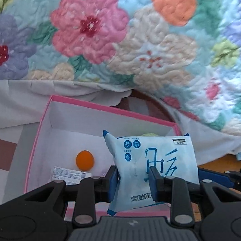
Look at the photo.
the orange ball near 85,159 aperture needed (cm) ... 3.9
distant one of the orange ball near 85,159, the floral quilt near 153,47 ... orange ball
the pink box near 39,135 depth from viewpoint (cm) ... 24.7
